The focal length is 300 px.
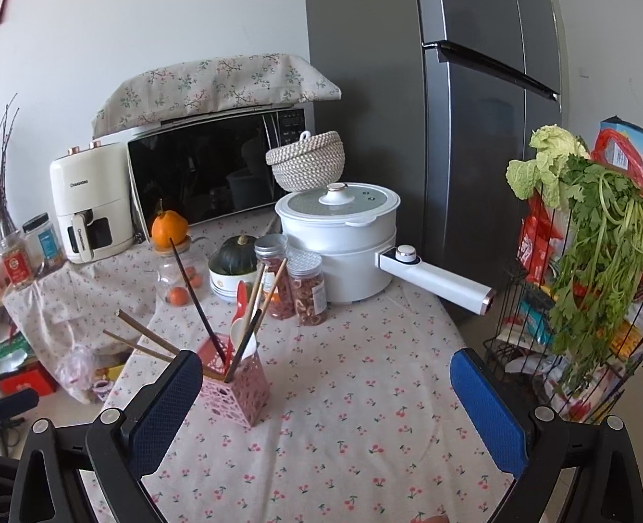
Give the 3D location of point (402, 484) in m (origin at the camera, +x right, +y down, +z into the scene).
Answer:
(0.089, 0.246, 0.250)

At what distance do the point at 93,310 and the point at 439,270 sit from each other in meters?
0.83

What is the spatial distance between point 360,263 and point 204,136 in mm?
457

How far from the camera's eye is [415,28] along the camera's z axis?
1.606 ft

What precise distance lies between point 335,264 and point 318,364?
16.8 centimetres

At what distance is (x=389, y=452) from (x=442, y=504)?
0.10 meters

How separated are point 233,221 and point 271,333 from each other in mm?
375

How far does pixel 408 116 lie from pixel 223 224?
21.32 inches

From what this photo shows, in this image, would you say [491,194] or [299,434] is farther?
[491,194]

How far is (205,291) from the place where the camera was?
0.63 meters

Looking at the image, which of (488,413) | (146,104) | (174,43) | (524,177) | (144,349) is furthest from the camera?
(174,43)

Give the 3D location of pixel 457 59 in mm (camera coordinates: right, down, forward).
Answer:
(290, -441, 483)

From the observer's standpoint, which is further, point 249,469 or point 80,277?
point 80,277

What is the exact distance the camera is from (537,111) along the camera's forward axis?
2.317ft

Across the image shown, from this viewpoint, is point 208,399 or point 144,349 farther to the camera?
point 208,399

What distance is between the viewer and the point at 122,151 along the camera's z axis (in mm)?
620

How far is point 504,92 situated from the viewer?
586mm

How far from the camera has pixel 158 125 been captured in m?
0.54

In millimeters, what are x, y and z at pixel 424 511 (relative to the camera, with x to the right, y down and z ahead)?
(106, 261, 213)

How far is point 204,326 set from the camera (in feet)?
1.72

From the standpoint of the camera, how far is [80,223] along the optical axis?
1.705 feet

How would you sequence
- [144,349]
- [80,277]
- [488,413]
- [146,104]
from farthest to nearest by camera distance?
1. [80,277]
2. [146,104]
3. [144,349]
4. [488,413]

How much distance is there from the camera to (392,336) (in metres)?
0.47
